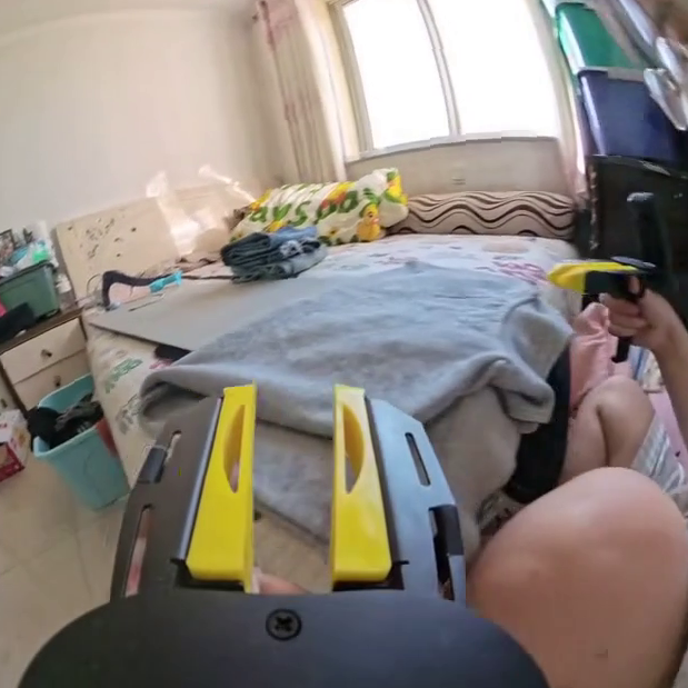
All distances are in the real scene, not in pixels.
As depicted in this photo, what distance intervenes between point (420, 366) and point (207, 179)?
3.083m

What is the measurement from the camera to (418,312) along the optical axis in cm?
41.6

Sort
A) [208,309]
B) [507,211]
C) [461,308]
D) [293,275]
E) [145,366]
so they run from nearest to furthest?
[461,308] < [145,366] < [208,309] < [293,275] < [507,211]

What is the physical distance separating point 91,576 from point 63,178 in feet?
9.039

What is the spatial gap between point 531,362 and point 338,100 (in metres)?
2.970

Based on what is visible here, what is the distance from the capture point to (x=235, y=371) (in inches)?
12.70

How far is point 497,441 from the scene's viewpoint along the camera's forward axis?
244 millimetres

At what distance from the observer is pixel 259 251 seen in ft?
3.400

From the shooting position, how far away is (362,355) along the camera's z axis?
1.071 ft

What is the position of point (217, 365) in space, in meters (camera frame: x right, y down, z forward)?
(-0.153, 0.024, 0.355)

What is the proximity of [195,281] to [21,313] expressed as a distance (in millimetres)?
1232

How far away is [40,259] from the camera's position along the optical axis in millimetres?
1369

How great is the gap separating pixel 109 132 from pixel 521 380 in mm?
3186

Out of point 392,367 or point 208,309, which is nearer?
point 392,367

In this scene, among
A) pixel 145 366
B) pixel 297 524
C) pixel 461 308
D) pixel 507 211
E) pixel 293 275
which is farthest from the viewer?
pixel 507 211

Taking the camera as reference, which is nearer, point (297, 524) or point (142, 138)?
point (297, 524)

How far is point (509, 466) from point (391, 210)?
6.189ft

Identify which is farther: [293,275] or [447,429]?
[293,275]

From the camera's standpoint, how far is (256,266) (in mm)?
1080

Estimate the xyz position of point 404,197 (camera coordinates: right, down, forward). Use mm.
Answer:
(420, -973, 1964)

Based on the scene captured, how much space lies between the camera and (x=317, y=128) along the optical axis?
239.7 cm

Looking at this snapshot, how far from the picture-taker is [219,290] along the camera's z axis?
1.071 m

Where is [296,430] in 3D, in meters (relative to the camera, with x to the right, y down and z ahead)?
(-0.040, 0.074, 0.257)
